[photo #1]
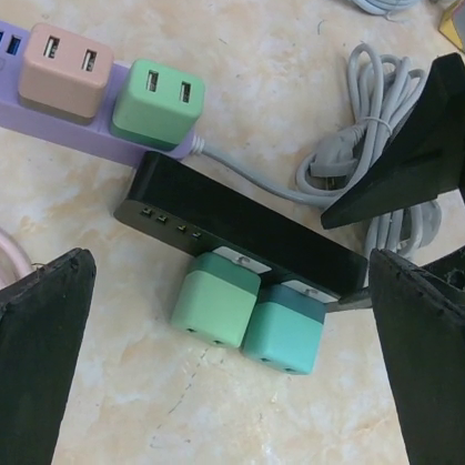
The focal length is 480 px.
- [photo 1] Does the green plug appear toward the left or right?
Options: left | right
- left
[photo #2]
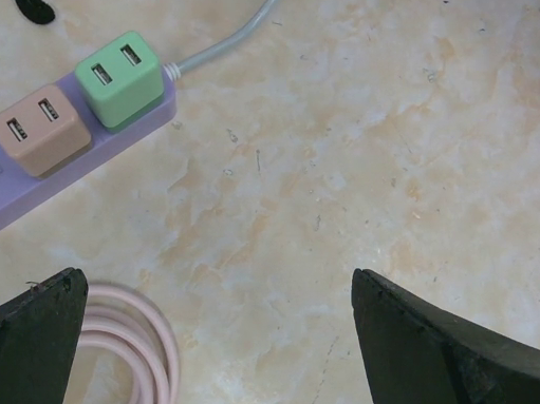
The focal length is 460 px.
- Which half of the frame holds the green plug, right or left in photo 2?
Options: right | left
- left
